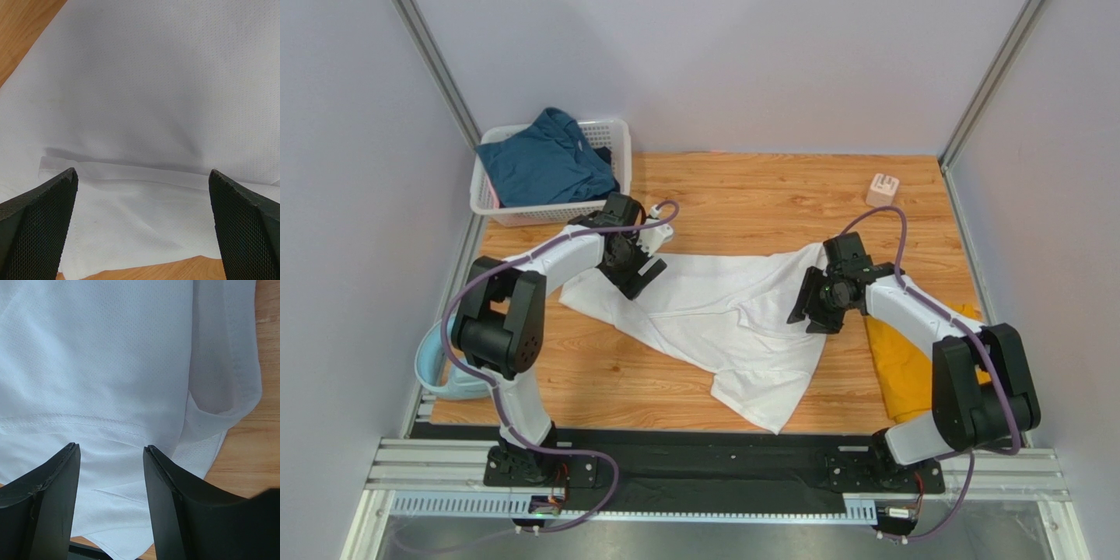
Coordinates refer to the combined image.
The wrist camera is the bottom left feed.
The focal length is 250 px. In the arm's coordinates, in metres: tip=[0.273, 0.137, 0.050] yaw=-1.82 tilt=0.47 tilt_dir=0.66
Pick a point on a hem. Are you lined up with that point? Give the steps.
Hem: at (73, 424)
Going straight down, the gripper lands at: (127, 419)
Offset right in the image: about -0.043 m
Offset up in the image: about -0.013 m
Image right, in the arm's axes = (cos(yaw), sin(yaw)) = (cos(-1.82), sin(-1.82)) = (-0.247, -0.969)
Image up, in the arm's axes = (-sin(yaw), cos(yaw)) = (0.969, -0.247)
Move = offset right * image right + offset up * image up = -0.043 * (-0.247, -0.969) + (-0.013) * (0.969, -0.247) = (-0.002, 0.045) m
Target = tip + move = (0.273, 0.137) + (-0.002, 0.045) = (0.271, 0.182) m
Length of the move = sqrt((-0.002)^2 + 0.045^2) = 0.045 m
Lined up (within 0.02 m)? 0.045 >= 0.02, so no
